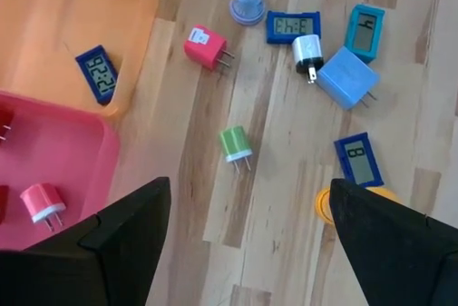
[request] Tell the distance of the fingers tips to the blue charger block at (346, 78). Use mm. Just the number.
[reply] 268
